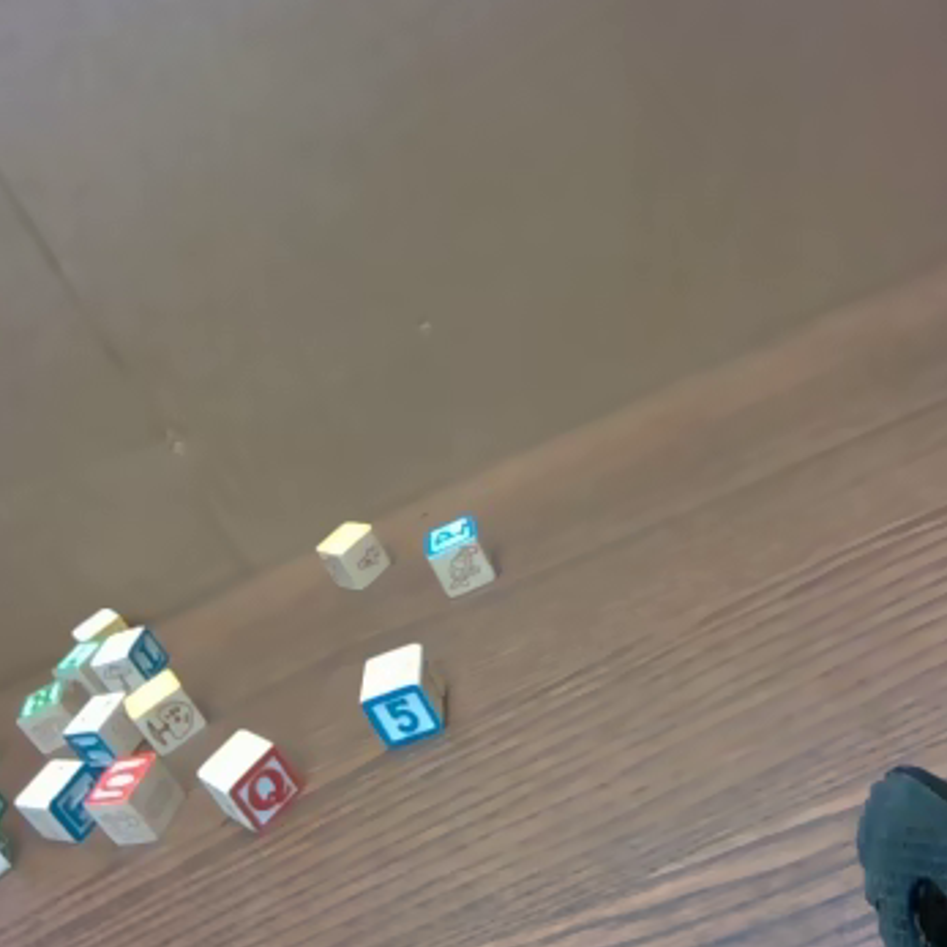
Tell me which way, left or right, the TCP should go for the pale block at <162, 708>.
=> left
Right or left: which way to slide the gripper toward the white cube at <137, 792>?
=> left
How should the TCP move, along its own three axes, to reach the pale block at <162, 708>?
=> 6.2 inches left / 9.6 inches down / 12.5 inches forward
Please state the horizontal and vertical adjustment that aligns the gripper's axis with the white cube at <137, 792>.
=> 5.8 inches left / 9.4 inches down
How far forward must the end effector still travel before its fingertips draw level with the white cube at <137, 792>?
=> 9.9 inches
